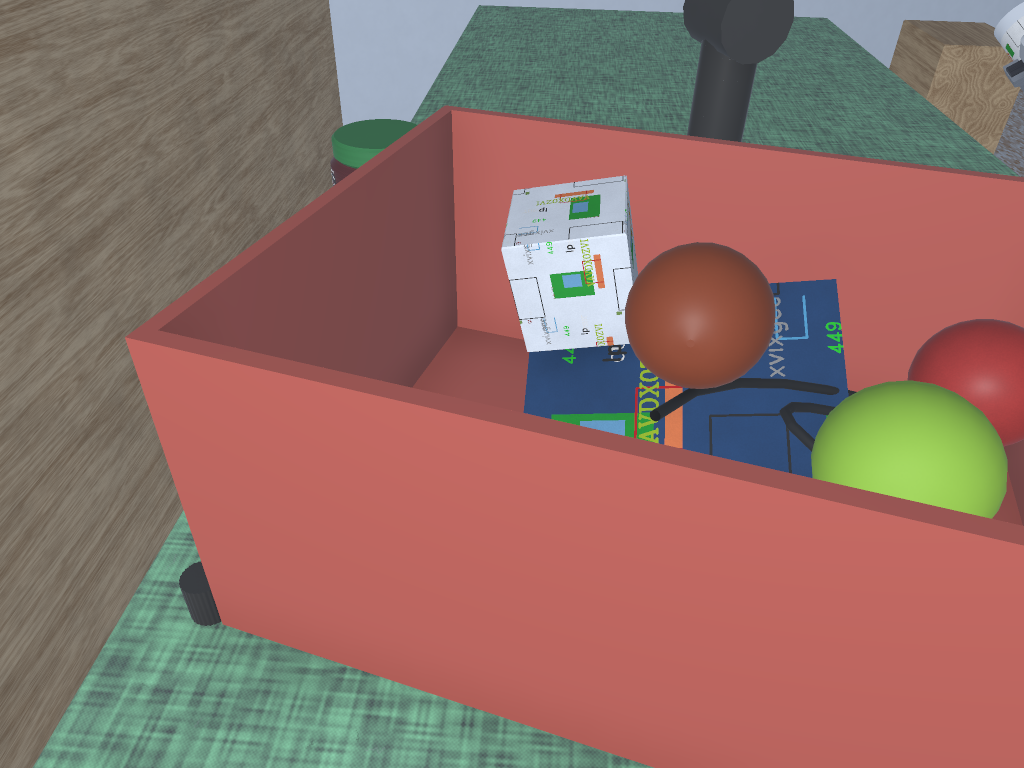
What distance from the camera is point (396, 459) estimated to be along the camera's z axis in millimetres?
265

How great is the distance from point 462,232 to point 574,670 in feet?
1.103

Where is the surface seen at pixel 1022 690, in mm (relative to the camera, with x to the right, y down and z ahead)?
(156, 94, 232)

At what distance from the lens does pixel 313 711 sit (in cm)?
34.1

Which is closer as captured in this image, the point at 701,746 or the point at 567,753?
the point at 701,746

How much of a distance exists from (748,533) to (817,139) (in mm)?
887

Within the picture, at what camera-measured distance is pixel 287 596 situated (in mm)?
342

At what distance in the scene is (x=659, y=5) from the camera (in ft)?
11.776

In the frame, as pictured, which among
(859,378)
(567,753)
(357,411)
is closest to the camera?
(357,411)

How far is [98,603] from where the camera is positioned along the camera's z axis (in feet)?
3.069

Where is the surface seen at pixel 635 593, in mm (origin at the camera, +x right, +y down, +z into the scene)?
(43, 73, 264)

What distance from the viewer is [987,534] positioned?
206mm

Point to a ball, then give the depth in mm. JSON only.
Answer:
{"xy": [700, 315], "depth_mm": 314}

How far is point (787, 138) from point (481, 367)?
0.645 metres

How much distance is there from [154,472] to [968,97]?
2648mm

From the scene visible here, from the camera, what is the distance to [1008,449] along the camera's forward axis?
0.479m

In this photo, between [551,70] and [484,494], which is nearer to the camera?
[484,494]

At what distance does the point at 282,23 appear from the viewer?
140.9 centimetres
